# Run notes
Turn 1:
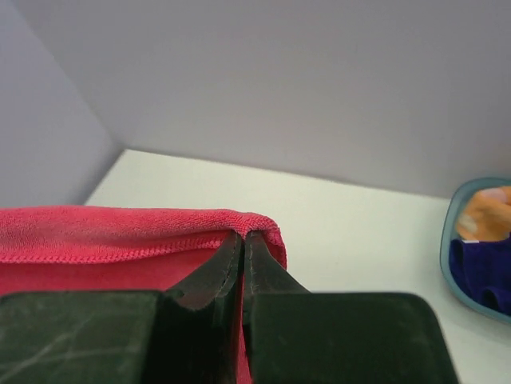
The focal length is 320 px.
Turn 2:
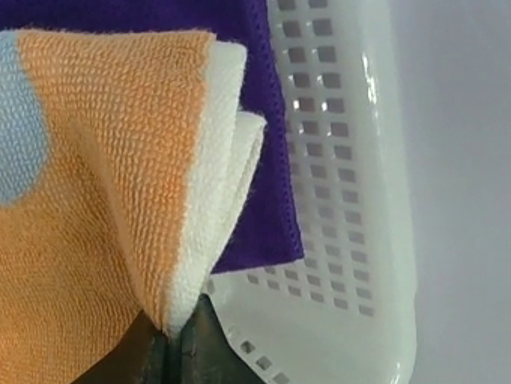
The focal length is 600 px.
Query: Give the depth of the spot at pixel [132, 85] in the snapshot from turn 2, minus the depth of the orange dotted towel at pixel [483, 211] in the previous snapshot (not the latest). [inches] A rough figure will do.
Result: -16
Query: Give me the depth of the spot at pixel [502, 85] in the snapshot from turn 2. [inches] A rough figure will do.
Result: 8
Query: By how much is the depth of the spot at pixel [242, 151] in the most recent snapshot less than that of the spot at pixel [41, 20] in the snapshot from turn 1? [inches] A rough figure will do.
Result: 19
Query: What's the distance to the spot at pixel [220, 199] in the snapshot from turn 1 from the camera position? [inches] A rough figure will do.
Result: 30
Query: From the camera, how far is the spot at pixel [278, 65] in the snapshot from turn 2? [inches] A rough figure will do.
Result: 10
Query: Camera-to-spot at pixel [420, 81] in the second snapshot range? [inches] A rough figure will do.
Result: 9
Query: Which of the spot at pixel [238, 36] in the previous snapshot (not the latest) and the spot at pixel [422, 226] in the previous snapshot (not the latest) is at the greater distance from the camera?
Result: spot at pixel [422, 226] in the previous snapshot (not the latest)
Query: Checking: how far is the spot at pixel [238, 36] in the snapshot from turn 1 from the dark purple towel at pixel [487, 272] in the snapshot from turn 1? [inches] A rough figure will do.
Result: 21
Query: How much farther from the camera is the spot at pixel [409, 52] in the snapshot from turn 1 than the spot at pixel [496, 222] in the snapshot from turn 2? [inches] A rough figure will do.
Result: 9
